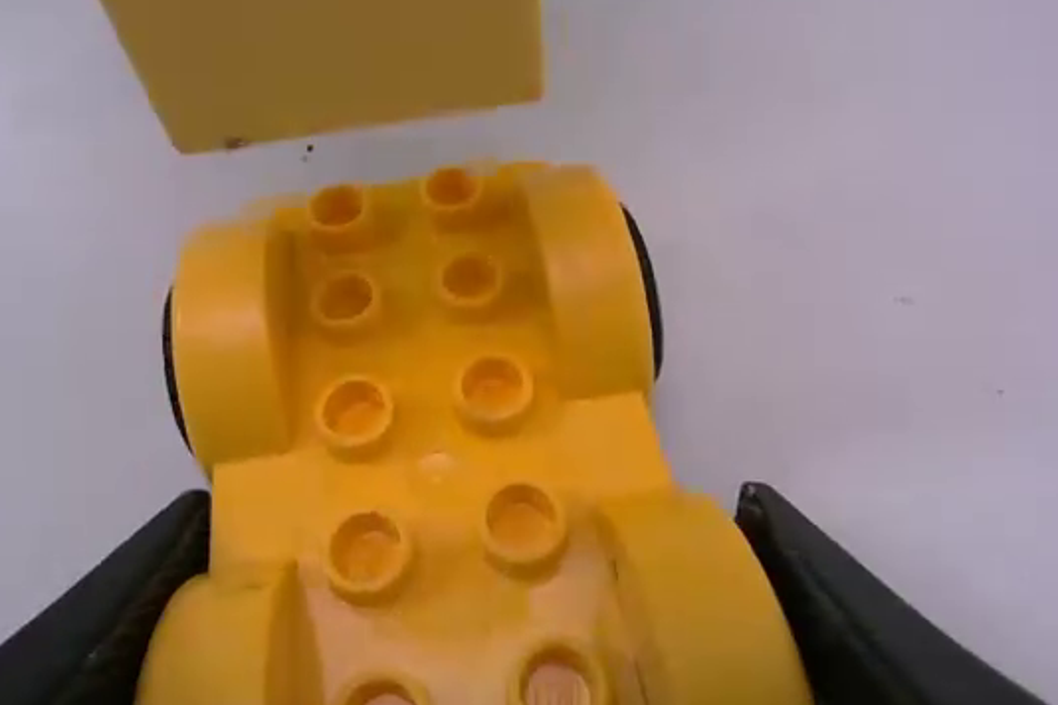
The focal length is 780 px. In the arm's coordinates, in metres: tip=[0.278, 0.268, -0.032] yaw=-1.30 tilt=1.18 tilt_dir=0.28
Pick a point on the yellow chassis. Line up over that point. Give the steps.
Yellow chassis: at (436, 440)
Where the gripper would land: (473, 533)
Offset right in the picture: about -0.003 m
Offset up in the picture: about 0.005 m
Picture right, in the arm's axes = (cos(yaw), sin(yaw)) = (cos(-1.30), sin(-1.30)) = (0.267, -0.964)
Picture up, in the arm's axes = (-sin(yaw), cos(yaw)) = (0.964, 0.267)
Move = offset right * picture right + offset up * picture up = -0.003 * (0.267, -0.964) + 0.005 * (0.964, 0.267) = (0.004, 0.004) m
New position = tip + move = (0.278, 0.268) + (0.004, 0.004) = (0.282, 0.272) m
Length of the move = sqrt(0.004^2 + 0.004^2) = 0.006 m
Already lined up (within 0.02 m)? 0.006 < 0.02, so yes
